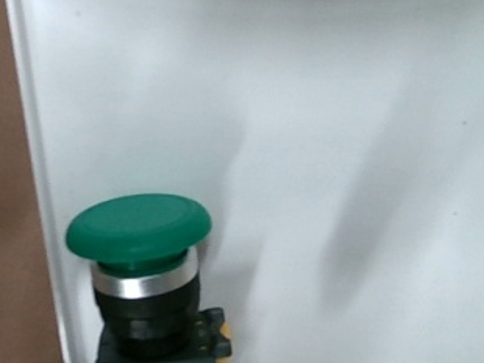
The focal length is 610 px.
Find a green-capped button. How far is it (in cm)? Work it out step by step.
Location: (139, 234)
Opposite edges: (68, 244), (210, 226)
Apparent size = sqrt((210 - 68)**2 + (244 - 226)**2) = 143 px
Physical size ~ 4.0 cm
Depth = focal length * physical size / apparent size = 610 * 4.0 / 143 = 17.1 cm
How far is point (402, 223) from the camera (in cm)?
19.1
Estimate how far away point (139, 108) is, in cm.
17.6
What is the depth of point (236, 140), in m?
0.183
